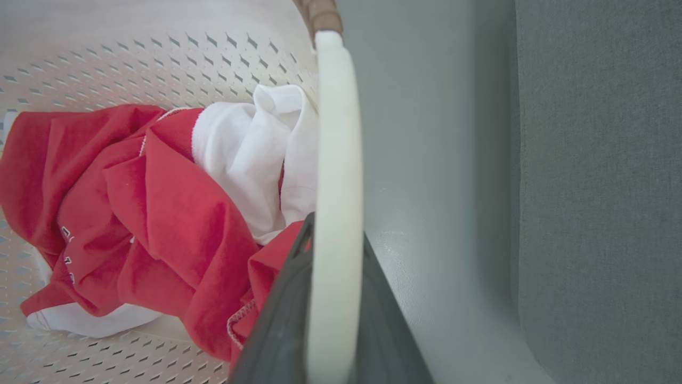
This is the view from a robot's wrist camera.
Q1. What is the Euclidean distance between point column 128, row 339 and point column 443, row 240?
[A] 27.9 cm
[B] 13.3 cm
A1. A

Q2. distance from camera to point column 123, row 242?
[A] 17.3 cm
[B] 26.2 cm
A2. A

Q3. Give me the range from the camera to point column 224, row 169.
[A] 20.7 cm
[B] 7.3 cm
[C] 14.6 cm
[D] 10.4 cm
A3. C

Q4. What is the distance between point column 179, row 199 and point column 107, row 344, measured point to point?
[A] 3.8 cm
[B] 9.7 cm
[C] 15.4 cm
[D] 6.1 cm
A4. C

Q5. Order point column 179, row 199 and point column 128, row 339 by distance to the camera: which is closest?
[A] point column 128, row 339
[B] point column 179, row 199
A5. B

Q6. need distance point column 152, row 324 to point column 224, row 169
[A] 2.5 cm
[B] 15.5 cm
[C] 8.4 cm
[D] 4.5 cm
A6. B

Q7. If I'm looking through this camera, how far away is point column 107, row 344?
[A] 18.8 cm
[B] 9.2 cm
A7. A

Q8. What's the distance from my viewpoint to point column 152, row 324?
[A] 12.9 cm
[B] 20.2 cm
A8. B

